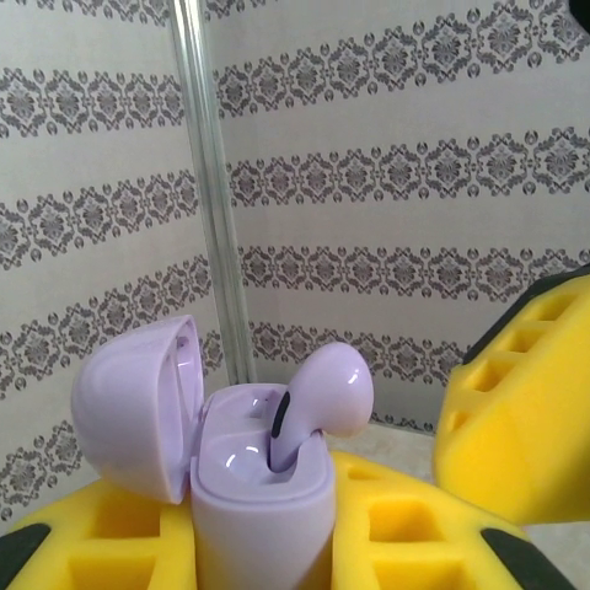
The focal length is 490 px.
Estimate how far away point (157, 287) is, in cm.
71.2
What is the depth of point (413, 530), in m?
0.07
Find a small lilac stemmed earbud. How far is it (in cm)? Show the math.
Position in the image: (325, 391)
Opposite edges: (272, 422), (371, 374)
Apparent size = sqrt((371 - 272)^2 + (422 - 374)^2) = 110 px
Real size: about 1.7 cm
Depth = focal length * real size / apparent size = 490 * 1.7 / 110 = 7.6 cm
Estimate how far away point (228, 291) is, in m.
0.82
